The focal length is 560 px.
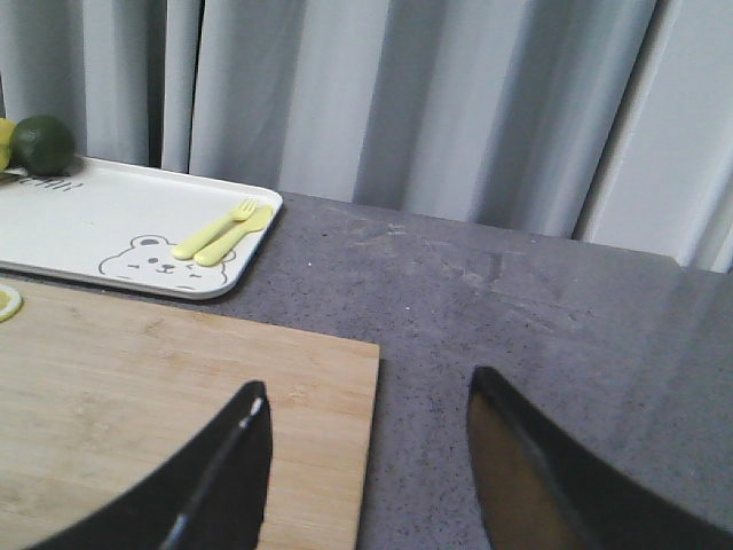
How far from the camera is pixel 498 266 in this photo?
2.127 ft

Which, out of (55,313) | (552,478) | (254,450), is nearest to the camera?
(552,478)

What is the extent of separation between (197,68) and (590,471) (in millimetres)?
723

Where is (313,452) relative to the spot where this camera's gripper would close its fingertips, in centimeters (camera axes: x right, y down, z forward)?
(-3.3, 8.3, 22.6)

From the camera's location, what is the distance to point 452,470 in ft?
1.202

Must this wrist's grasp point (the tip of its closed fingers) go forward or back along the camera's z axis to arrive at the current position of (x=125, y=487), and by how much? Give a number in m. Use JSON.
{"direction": "forward", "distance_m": 0.188}

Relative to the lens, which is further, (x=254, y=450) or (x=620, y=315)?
(x=620, y=315)

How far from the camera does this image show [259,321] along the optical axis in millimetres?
483

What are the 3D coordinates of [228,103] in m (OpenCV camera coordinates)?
(-0.172, -0.202, 0.725)

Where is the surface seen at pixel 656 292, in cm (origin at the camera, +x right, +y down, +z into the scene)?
(33.3, 3.5, 64.4)

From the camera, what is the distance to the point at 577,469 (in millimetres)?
76

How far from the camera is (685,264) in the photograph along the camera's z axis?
727 millimetres

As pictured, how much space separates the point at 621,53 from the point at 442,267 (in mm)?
330

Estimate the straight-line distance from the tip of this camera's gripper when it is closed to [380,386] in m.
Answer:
0.319

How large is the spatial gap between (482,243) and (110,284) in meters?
0.426

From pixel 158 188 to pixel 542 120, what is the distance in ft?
1.603

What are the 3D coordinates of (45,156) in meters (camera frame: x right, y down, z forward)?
(-0.360, -0.120, 0.645)

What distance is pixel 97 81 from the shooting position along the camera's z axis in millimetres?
729

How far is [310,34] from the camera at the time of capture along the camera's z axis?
707 mm

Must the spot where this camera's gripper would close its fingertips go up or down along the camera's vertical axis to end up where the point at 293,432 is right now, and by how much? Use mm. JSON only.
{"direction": "down", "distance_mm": 75}

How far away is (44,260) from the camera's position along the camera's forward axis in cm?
50.7

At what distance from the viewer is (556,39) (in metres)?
0.681

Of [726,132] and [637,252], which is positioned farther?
[637,252]

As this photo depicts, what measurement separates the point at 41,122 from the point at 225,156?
0.213m

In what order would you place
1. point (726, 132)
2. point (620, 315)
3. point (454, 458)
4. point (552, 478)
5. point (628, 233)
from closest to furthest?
point (552, 478)
point (454, 458)
point (620, 315)
point (726, 132)
point (628, 233)

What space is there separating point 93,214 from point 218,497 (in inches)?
23.55

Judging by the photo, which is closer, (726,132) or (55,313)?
(55,313)
